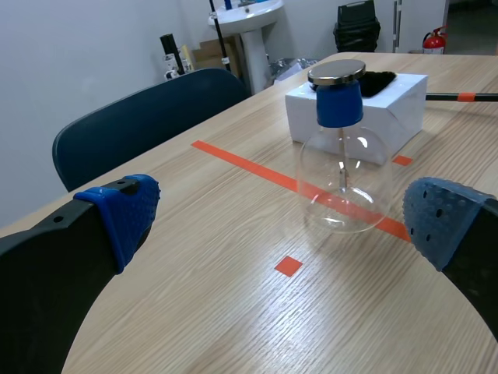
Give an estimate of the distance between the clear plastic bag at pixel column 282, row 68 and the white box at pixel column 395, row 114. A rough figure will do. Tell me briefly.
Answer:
Close to 79 inches.
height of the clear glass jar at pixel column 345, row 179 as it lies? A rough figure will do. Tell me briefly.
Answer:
It's 6 inches tall.
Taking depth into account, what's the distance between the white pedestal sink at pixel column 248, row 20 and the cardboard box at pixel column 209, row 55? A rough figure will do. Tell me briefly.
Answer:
That's roughly 18 inches.
